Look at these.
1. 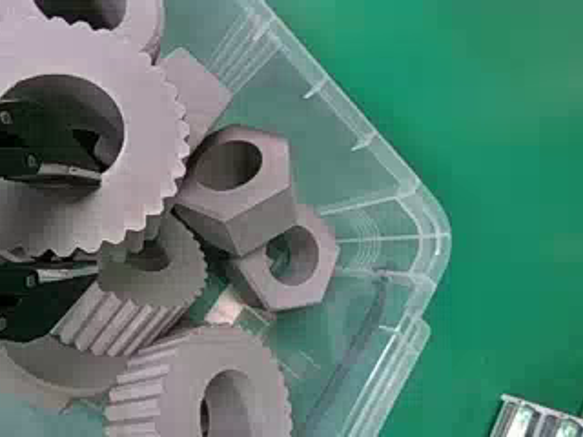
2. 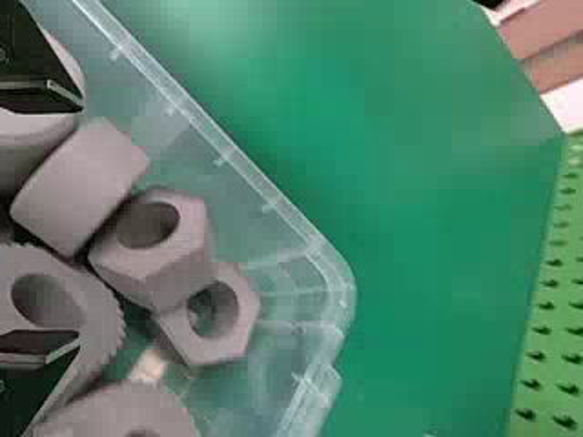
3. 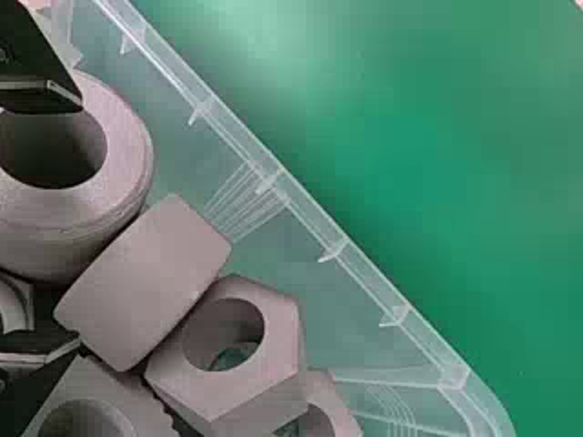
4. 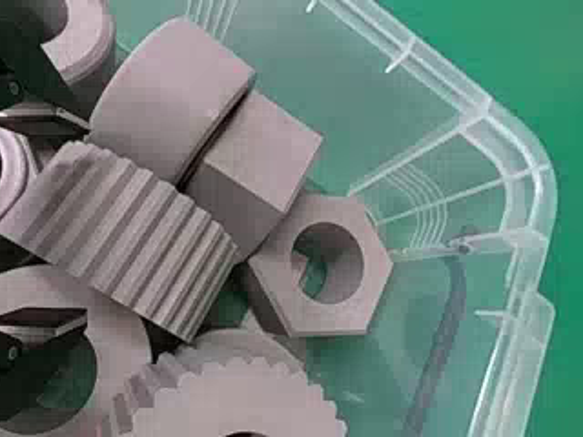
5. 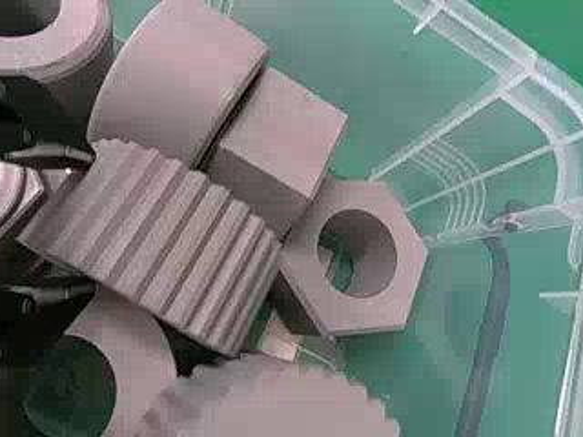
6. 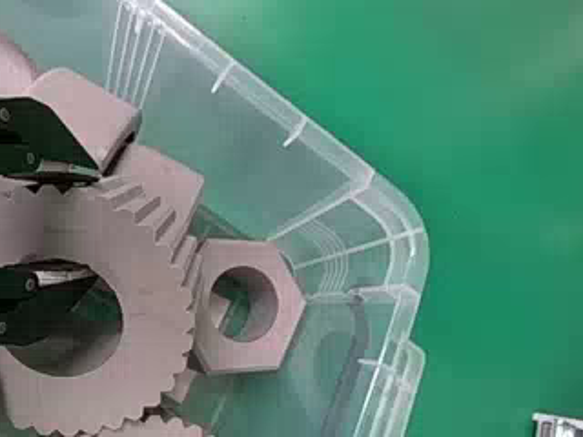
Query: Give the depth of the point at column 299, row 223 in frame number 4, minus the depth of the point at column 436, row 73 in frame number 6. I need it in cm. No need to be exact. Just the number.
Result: -30
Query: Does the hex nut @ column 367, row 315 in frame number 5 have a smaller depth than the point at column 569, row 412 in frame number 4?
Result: yes
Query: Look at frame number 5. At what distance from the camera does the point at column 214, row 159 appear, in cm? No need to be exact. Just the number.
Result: 17
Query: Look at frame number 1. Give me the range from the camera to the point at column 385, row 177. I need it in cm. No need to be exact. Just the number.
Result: 28
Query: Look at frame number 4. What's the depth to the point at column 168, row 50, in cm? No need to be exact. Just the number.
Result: 18
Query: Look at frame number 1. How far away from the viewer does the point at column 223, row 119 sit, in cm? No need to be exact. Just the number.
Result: 33
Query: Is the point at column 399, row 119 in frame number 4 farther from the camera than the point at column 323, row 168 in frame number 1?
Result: no
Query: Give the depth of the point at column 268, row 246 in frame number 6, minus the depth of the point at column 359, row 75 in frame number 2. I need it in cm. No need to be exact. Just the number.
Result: -34
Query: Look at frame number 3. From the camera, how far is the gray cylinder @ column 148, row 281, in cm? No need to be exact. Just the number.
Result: 18
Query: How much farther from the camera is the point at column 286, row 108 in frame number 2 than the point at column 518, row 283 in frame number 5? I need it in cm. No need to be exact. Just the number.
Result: 34
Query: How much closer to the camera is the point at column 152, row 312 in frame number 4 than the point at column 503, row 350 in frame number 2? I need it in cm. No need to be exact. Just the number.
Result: 51
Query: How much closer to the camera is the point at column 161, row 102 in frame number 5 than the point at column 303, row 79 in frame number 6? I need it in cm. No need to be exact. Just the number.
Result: 27
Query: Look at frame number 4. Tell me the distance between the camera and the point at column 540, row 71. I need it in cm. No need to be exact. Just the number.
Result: 47
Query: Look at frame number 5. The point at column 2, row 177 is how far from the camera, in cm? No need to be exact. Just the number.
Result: 17
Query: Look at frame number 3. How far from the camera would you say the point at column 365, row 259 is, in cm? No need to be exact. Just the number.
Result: 20
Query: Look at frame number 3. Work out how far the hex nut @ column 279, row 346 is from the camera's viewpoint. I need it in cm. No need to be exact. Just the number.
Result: 21
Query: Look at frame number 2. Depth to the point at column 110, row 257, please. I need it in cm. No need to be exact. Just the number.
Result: 27
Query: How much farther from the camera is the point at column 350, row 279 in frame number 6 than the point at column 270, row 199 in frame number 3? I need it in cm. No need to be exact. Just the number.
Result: 6
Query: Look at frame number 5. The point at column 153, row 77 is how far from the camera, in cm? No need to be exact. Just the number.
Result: 15
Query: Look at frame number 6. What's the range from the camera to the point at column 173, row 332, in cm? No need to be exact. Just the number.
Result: 16
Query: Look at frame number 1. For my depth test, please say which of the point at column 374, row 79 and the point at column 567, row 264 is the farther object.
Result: point at column 567, row 264
